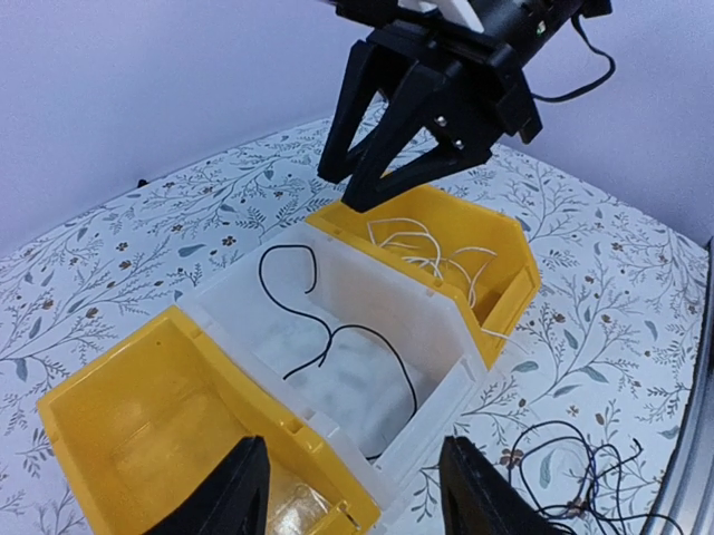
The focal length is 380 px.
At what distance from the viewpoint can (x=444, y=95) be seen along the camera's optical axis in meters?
0.15

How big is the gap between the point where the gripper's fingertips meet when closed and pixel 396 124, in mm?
133

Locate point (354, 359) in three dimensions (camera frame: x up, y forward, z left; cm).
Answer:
(-7.6, 29.3, 0.0)

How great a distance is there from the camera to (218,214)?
0.45m

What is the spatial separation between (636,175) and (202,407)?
683mm

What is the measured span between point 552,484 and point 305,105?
708 millimetres

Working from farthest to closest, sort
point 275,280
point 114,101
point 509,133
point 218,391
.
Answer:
point 114,101, point 275,280, point 218,391, point 509,133

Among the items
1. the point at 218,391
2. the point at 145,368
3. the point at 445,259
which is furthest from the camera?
the point at 445,259

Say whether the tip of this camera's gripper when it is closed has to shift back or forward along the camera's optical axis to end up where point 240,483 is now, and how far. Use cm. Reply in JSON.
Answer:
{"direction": "back", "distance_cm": 2.4}

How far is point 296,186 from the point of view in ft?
1.64

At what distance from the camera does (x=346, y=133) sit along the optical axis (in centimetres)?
19.4

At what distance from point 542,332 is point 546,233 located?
0.16 metres

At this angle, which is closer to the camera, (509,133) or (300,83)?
(509,133)

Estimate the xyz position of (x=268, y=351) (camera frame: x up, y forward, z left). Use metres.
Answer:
(-0.072, 0.298, 0.069)

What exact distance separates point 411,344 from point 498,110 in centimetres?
17.8

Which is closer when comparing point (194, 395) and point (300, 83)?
point (194, 395)

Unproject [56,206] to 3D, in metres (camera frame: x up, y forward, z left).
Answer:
(0.085, 0.452, 0.451)

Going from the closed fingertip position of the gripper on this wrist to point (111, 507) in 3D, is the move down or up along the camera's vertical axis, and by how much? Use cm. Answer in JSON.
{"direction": "down", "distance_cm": 7.7}

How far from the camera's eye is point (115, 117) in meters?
0.46

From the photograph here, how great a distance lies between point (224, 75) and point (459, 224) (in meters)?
0.47

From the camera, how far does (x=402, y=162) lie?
1.825 ft

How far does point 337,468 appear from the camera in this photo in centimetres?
16.8

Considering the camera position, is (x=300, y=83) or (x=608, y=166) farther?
(x=300, y=83)

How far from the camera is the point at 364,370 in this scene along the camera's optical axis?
0.936ft

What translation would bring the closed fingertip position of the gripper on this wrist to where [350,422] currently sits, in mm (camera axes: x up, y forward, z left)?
(-61, 158, 2)

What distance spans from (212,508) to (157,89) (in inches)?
23.42

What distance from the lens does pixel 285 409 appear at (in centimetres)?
18.0
